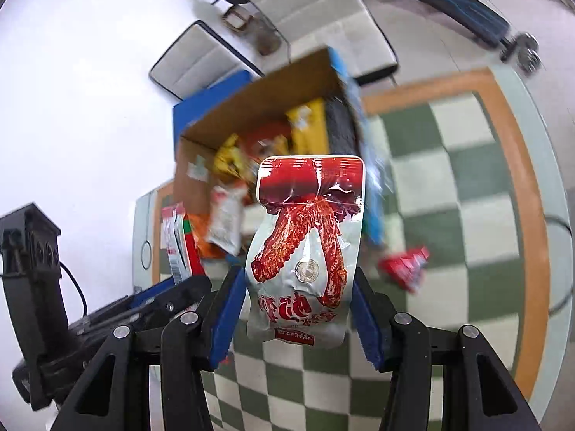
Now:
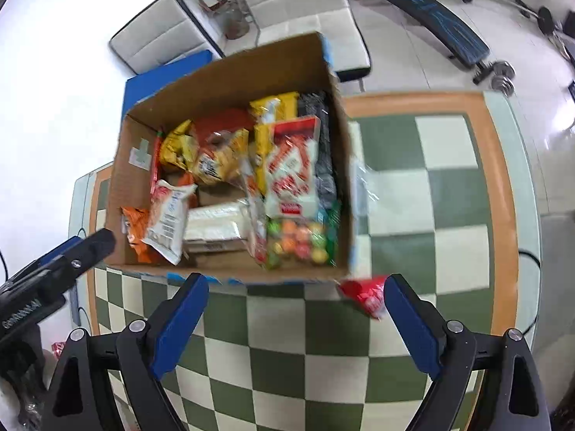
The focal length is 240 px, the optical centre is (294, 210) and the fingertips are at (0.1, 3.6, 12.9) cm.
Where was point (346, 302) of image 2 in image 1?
[385, 278]
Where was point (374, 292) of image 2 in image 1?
[409, 266]
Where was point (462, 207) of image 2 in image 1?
[484, 181]
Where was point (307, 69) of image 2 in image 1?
[326, 79]
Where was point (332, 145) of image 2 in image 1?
[356, 140]
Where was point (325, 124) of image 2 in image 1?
[348, 123]
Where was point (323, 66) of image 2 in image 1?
[335, 75]
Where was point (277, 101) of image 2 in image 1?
[307, 108]
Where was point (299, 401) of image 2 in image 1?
[345, 379]
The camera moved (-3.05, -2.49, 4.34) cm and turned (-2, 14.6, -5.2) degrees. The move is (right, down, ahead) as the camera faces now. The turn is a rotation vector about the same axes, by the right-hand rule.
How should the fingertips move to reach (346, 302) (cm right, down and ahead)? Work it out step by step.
Same point in image 1: (385, 278)
Lens distortion: too large to triangulate
Estimated depth ≈ 27.3 cm
Right of the camera ≈ 6.4 cm
Down from the camera ≈ 11.3 cm
From the fingertips = (right, down, depth) − fingertips = (6.4, 11.3, 27.3) − (0.1, 3.6, 12.9) = (6.3, 7.7, 14.4) cm
If I closed now, would that point be between the fingertips? no
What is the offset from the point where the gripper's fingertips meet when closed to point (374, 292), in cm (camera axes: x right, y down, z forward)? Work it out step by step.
Same point in image 1: (409, 266)
Lens distortion: too large to triangulate
Estimated depth ≈ 23.7 cm
Right of the camera ≈ 8.7 cm
Down from the camera ≈ 8.9 cm
From the fingertips = (right, down, depth) − fingertips = (8.7, 8.9, 23.7) − (0.1, 3.6, 12.9) = (8.6, 5.3, 10.8) cm
If I closed now, would that point be between the fingertips? no
